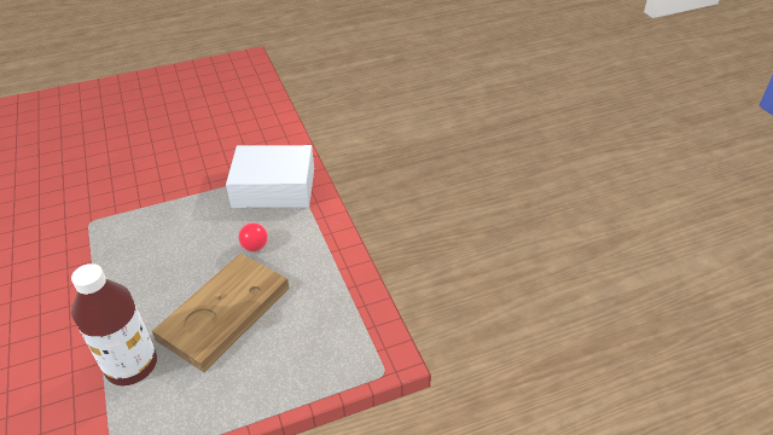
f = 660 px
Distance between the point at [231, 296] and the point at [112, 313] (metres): 0.167
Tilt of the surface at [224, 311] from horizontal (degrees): 1
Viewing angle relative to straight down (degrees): 46
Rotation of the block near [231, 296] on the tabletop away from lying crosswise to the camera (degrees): 56
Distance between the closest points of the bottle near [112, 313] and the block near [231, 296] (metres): 0.008
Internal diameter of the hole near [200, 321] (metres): 0.040
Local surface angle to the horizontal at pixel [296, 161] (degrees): 0
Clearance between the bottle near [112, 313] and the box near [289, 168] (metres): 0.250
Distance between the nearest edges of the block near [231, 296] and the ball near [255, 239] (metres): 0.012
